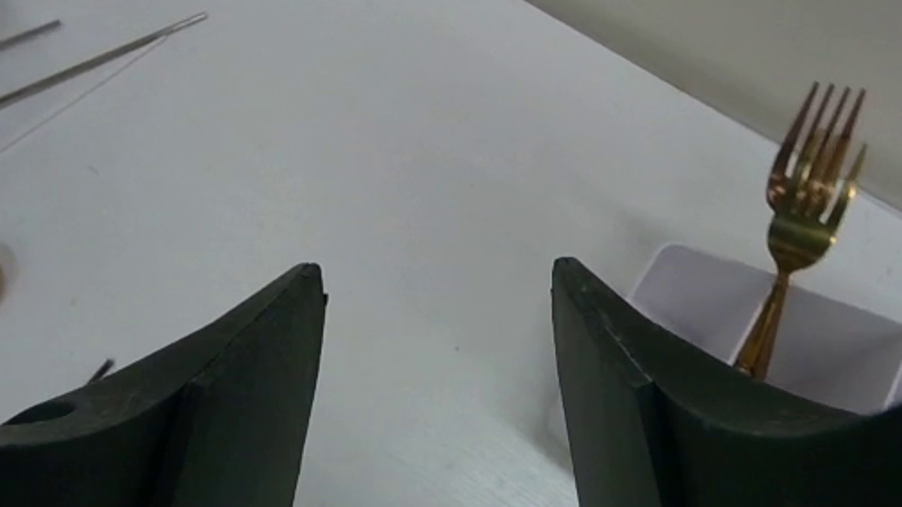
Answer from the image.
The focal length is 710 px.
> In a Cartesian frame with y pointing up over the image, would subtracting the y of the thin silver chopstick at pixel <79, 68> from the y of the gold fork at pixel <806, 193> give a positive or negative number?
Negative.
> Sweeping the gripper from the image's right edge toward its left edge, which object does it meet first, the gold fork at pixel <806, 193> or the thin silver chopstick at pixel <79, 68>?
The gold fork.
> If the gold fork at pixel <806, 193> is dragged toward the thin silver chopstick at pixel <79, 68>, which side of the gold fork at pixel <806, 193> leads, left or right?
Left.
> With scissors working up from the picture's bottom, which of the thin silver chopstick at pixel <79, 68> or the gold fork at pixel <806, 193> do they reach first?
The gold fork.
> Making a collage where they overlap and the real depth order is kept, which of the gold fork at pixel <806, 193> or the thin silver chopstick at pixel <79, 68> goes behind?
The thin silver chopstick.
